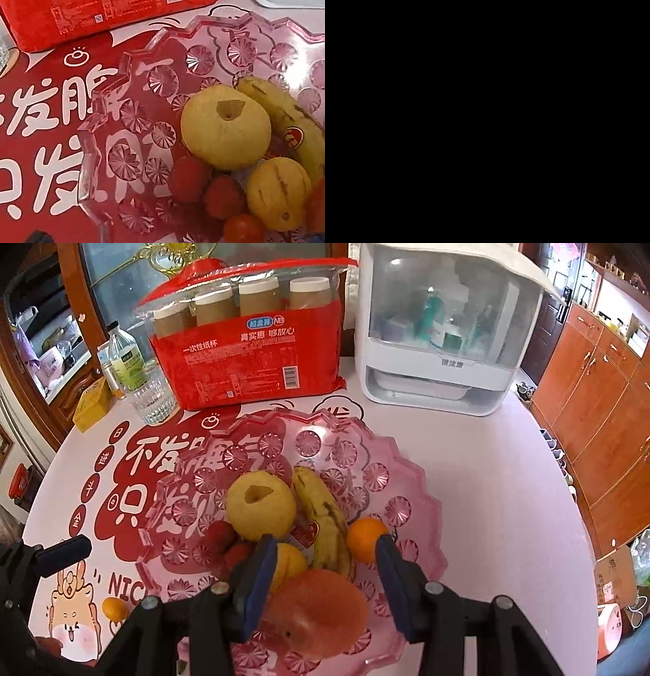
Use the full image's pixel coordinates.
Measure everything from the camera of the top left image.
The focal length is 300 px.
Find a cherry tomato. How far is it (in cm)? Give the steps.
Pixel: (242, 231)
Edge pixels: (226, 241), (262, 223)
Apparent span = √((262 - 226)² + (241 - 223)²) = 40 px
Actual span ≈ 2.9 cm
Distance = focal length · actual span / apparent span = 300 · 2.9 / 40 = 21.8 cm
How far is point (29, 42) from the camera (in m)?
0.324
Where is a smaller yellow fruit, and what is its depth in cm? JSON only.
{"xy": [279, 193], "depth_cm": 19.0}
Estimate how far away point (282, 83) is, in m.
0.272
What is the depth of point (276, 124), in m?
0.240
